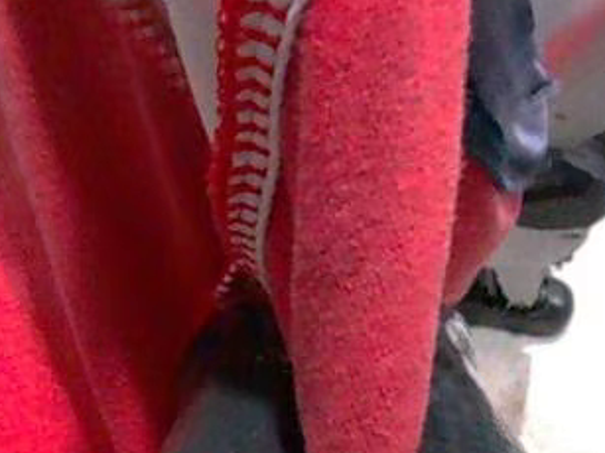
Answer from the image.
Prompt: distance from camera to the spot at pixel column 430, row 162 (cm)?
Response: 5.5 cm

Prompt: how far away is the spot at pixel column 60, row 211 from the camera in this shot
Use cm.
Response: 10.0 cm

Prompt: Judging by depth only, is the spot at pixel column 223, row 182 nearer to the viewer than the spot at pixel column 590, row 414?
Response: Yes

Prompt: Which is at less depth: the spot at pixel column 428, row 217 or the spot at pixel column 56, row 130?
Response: The spot at pixel column 428, row 217

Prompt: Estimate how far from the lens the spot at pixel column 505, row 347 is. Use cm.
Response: 72.4 cm

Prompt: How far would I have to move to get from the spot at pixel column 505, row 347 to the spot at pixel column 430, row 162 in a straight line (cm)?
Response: 70.1 cm

